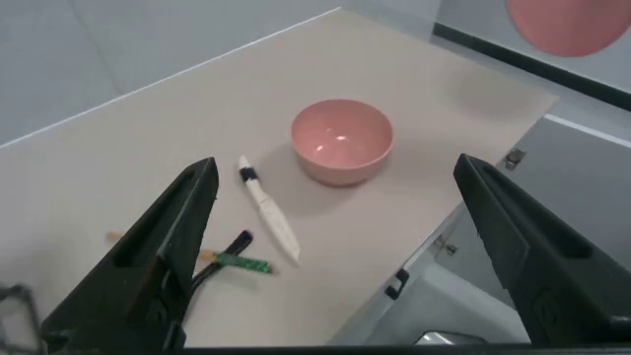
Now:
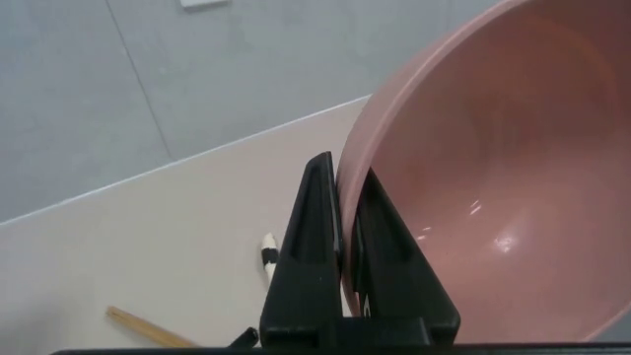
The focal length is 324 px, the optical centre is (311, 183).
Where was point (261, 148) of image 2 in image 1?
[216, 75]
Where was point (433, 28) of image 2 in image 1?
out of view
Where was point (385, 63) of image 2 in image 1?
out of view
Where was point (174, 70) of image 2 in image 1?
out of view
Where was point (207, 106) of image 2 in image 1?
[153, 33]
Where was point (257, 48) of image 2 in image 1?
out of view
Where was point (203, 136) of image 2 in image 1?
[153, 66]
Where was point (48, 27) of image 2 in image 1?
out of view
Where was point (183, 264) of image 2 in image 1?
hidden
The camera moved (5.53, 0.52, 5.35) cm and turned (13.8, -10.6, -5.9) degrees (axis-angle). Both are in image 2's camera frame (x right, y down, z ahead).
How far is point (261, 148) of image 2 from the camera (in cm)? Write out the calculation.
Same point in image 1: (216, 75)
Lens distortion: small
With the camera's turn undone = (216, 75) rotated by (-13.8, 10.6, 5.9) degrees = (288, 153)
Disparity in x = 288 - 261 = 27 px
Pixels from centre = 288 - 311 = -23 px
Depth = (focal length * move right - pixels from centre * move ahead) / disparity = (324 * 5.53 - (-23) * 5.35) / 27 = (1791.72 - (-123.05)) / 27 = 1914.77 / 27 = 70.9 cm
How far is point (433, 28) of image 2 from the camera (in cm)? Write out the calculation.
Same point in image 1: out of view, so can't triangulate
Estimated depth: about 88.4 cm
